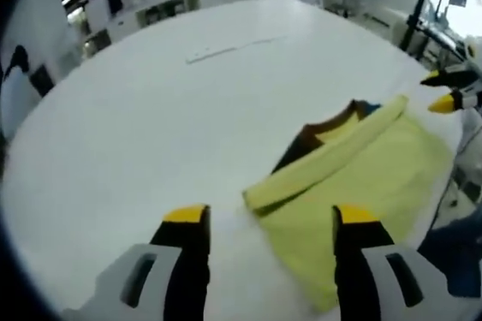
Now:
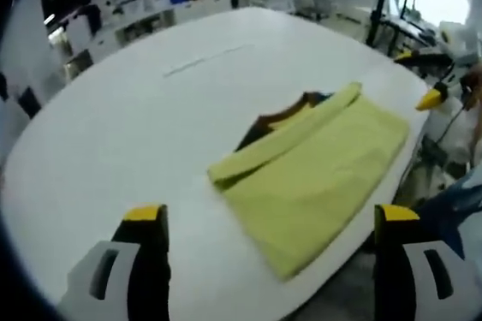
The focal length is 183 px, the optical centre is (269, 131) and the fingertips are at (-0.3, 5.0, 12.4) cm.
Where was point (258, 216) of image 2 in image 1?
[301, 249]
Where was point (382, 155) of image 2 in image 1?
[425, 181]
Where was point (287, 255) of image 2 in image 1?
[324, 290]
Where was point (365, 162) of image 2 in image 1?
[411, 188]
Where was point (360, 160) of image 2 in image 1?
[406, 186]
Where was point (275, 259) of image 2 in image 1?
[311, 294]
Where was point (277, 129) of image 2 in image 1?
[326, 143]
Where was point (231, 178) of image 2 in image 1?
[272, 203]
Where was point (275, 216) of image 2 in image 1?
[319, 250]
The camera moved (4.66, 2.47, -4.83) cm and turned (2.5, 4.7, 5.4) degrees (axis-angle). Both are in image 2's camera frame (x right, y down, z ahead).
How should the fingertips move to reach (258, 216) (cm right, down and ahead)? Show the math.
In image 1: (301, 249)
Lens distortion: too large to triangulate
Depth ≈ 21.1 cm
Right of the camera ≈ -1.3 cm
Down from the camera ≈ 10.6 cm
From the fingertips = (right, down, depth) − fingertips = (-1.3, 10.6, 21.1) − (-0.3, 5.0, 12.4) = (-1.0, 5.6, 8.7) cm
Would the fingertips close on that exact spot? no
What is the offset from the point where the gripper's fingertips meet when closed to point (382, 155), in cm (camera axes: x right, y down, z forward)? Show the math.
In image 1: (425, 181)
Lens distortion: too large to triangulate
Depth ≈ 27.0 cm
Right of the camera ≈ 19.5 cm
Down from the camera ≈ 4.2 cm
From the fingertips = (right, down, depth) − fingertips = (19.5, 4.2, 27.0) − (-0.3, 5.0, 12.4) = (19.8, -0.8, 14.6) cm
Would the fingertips close on that exact spot? no
